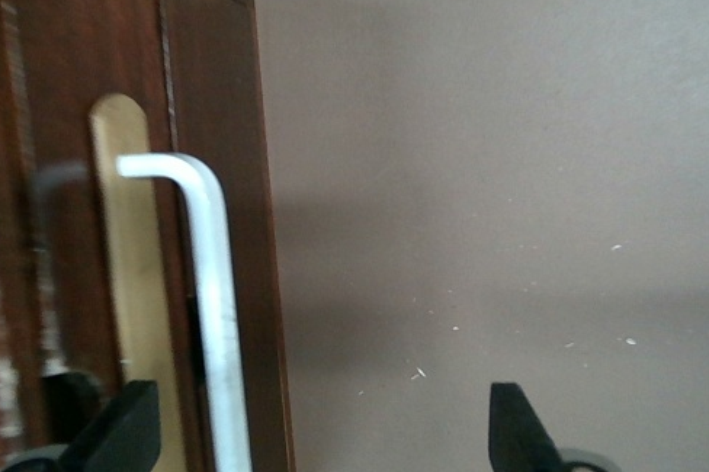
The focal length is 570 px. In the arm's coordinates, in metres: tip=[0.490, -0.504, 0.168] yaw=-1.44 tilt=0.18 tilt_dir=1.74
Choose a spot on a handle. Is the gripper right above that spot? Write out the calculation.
Handle: pixel (185, 170)
Spot straight below the gripper: (396, 273)
Error right in the picture ≈ -0.051 m
Error up in the picture ≈ 0.070 m
Picture right, in the arm's axes = (cos(yaw), sin(yaw)) = (cos(-1.44), sin(-1.44)) = (0.130, -0.991)
Picture up, in the arm's axes = (-sin(yaw), cos(yaw)) = (0.991, 0.130)
Move = error right * picture right + error up * picture up = -0.051 * (0.130, -0.991) + 0.070 * (0.991, 0.130) = (0.063, 0.060) m
New position = tip + move = (0.490, -0.504) + (0.063, 0.060) = (0.553, -0.444) m
Length of the move = sqrt(0.063^2 + 0.060^2) = 0.087 m
Lined up (within 0.02 m)? 0.087 >= 0.02, so no
